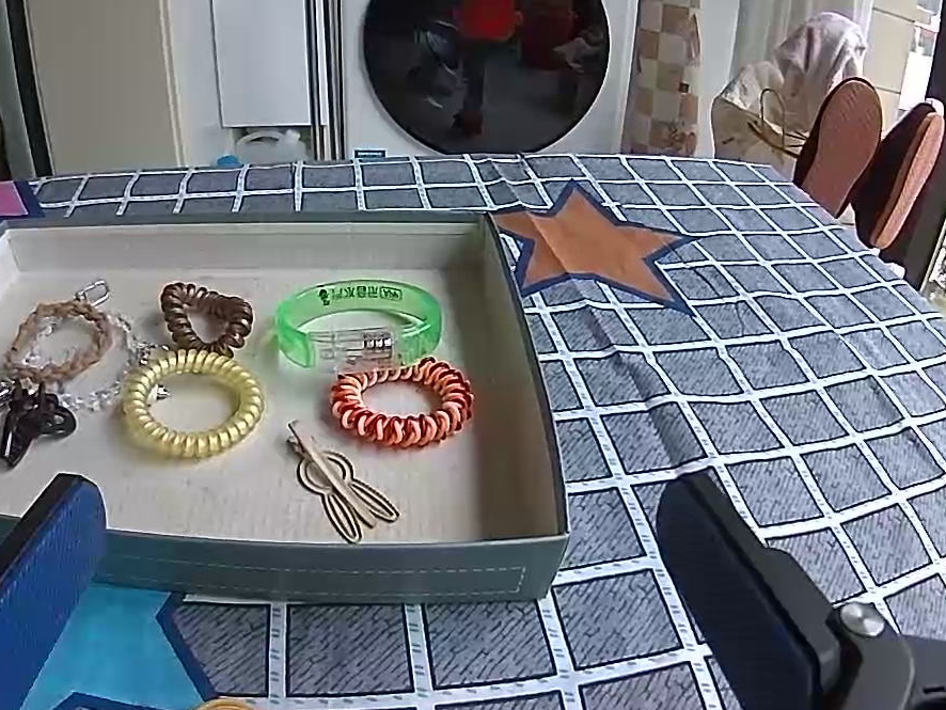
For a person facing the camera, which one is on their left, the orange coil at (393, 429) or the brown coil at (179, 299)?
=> the orange coil
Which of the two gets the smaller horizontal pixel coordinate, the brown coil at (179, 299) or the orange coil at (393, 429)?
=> the brown coil
